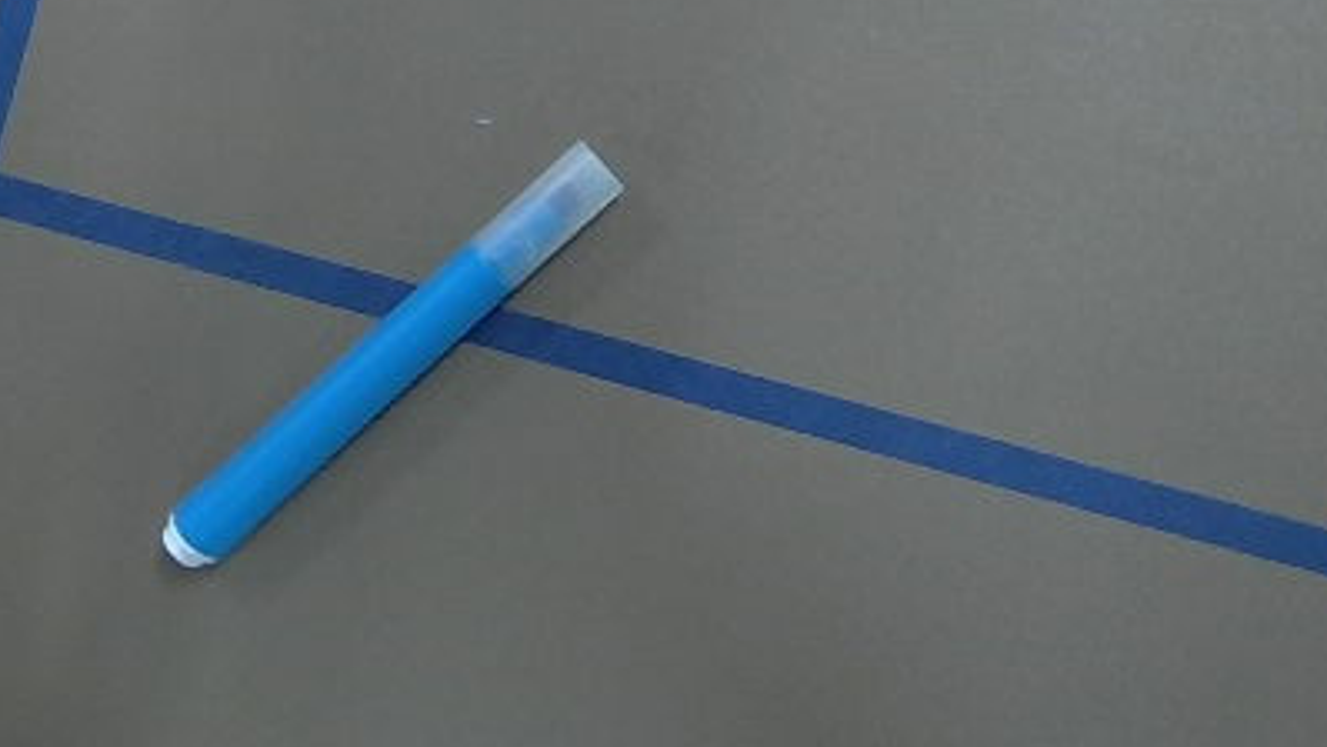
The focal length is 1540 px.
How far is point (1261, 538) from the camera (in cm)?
34.3
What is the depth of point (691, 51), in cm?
36.2
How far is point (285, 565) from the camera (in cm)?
35.9
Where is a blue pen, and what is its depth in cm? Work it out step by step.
Position in the image: (575, 191)
Edges: (175, 555), (602, 162)
Apparent span = sqrt((602 - 175)^2 + (555 - 162)^2) = 580 px
Actual span: about 13.1 cm
Distance from the camera = focal length * actual span / apparent span = 1540 * 13.1 / 580 = 34.8 cm
